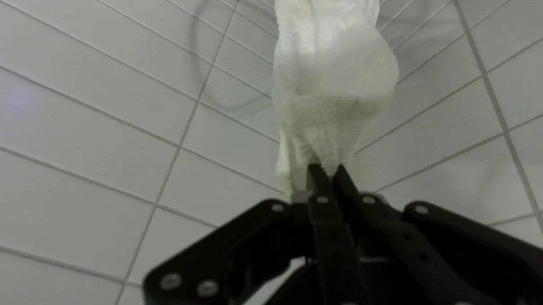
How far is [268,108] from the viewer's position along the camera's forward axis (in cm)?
46.1

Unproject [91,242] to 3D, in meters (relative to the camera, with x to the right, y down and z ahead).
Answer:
(-0.158, 0.079, 0.273)

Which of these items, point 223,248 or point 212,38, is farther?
point 212,38

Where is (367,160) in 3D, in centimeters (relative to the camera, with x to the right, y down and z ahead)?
(12.1, 1.0, 39.4)

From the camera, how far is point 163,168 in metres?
0.34

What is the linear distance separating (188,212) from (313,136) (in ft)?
0.68

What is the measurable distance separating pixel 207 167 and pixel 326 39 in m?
0.22

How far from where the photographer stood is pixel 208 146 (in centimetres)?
37.7

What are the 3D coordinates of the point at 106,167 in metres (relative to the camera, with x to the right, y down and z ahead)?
(-0.164, 0.014, 0.308)

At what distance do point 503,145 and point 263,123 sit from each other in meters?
0.28

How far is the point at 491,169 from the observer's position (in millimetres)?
253

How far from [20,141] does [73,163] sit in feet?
0.15

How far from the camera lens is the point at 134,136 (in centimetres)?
33.6

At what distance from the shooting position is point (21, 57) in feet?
1.03

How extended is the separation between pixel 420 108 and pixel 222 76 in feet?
0.86

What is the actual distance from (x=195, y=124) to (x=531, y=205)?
1.078 ft

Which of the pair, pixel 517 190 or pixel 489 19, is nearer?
pixel 517 190

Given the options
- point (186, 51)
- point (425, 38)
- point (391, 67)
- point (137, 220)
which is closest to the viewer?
point (391, 67)

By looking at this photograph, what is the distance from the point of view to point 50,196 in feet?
0.90

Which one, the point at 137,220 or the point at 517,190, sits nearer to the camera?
the point at 517,190

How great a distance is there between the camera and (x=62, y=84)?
0.32 m

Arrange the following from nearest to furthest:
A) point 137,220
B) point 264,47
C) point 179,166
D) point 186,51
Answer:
point 137,220 → point 179,166 → point 186,51 → point 264,47

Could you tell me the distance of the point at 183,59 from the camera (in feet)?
1.38
